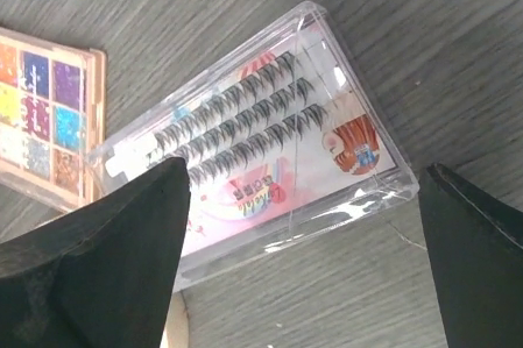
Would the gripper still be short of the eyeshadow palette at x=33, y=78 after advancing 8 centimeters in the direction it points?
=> no
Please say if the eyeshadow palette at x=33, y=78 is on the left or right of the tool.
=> left
